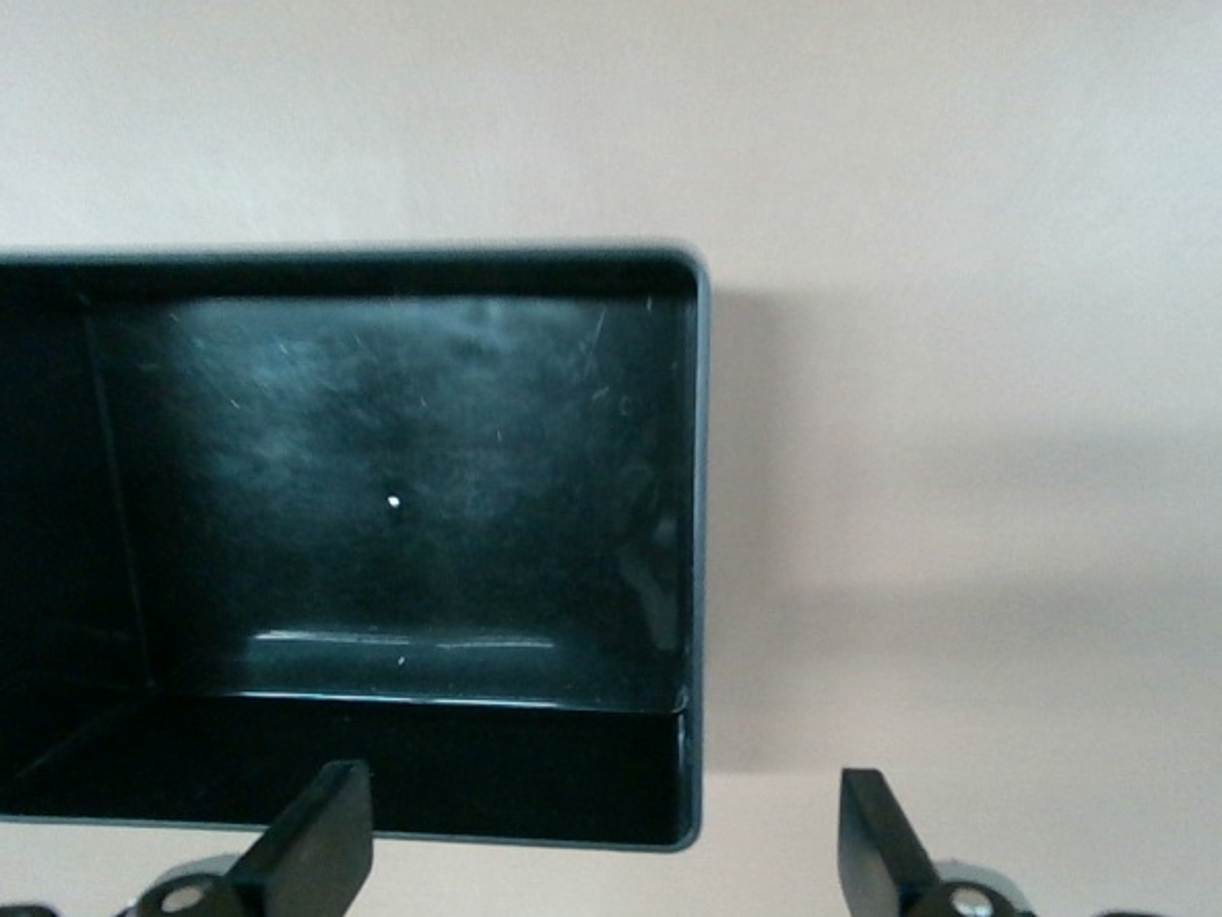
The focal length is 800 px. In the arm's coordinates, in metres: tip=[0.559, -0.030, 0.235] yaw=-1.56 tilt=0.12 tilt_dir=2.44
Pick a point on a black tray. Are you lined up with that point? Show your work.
Black tray: pixel (345, 504)
Where the gripper would land: (676, 520)
Error right in the image: about -0.167 m
Error up in the image: about 0.008 m
Image right, in the arm's axes = (cos(yaw), sin(yaw)) = (cos(-1.56), sin(-1.56)) = (0.011, -1.000)
Image up, in the arm's axes = (-sin(yaw), cos(yaw)) = (1.000, 0.011)
Move = error right * image right + error up * image up = -0.167 * (0.011, -1.000) + 0.008 * (1.000, 0.011) = (0.006, 0.167) m
Goal = tip + move = (0.559, -0.030) + (0.006, 0.167) = (0.565, 0.137) m
Length of the move = sqrt(0.006^2 + 0.167^2) = 0.167 m
Lined up (within 0.02 m)? 0.167 >= 0.02, so no
